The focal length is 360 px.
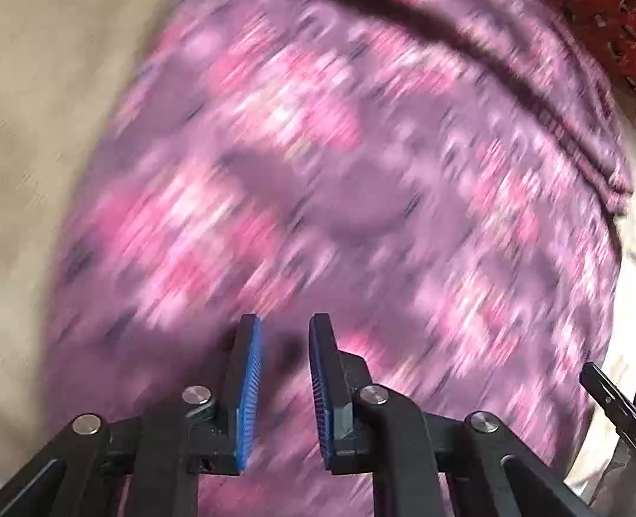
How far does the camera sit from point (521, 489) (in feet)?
0.181

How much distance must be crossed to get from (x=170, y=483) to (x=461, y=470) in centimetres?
5.9

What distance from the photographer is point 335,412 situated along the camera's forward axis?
0.075 m

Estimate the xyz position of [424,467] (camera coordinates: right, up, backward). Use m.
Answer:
(0.020, -0.039, -0.058)

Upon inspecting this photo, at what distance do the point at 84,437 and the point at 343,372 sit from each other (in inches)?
2.52

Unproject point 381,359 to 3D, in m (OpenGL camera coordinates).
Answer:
(0.025, -0.039, -0.135)

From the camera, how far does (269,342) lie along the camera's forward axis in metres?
0.125

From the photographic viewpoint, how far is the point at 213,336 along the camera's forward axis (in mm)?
117

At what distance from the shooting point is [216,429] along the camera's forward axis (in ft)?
0.235

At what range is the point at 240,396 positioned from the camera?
7.9 cm

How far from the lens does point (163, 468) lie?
0.055 metres

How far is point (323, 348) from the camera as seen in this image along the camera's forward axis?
3.93 inches

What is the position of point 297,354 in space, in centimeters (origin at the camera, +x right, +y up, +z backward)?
(-0.7, -3.4, -12.7)

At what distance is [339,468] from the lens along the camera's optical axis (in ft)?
0.229
